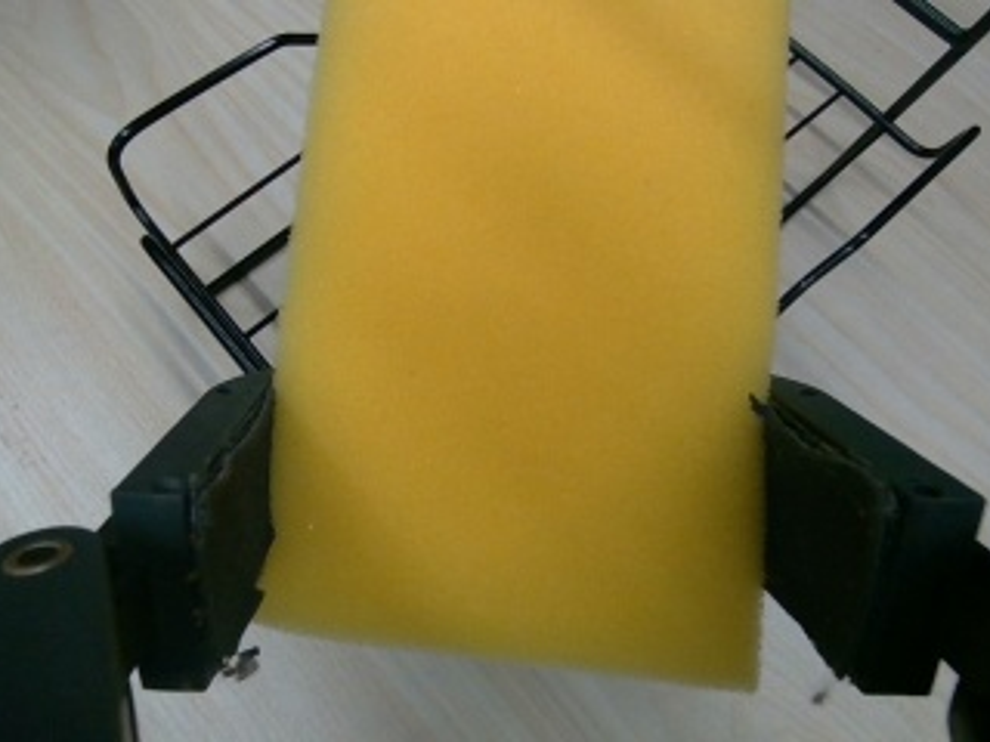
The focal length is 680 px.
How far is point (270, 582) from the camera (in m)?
0.092
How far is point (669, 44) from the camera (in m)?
0.092
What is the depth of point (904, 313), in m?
0.224
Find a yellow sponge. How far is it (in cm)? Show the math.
Position in the image: (533, 298)
Endpoints: (286, 319), (768, 344)
Size in the image = sqrt((768 - 286)^2 + (344 - 319)^2) = 483 px
True size: about 6.6 cm
Depth = focal length * true size / size in the image = 680 * 6.6 / 483 = 9.3 cm
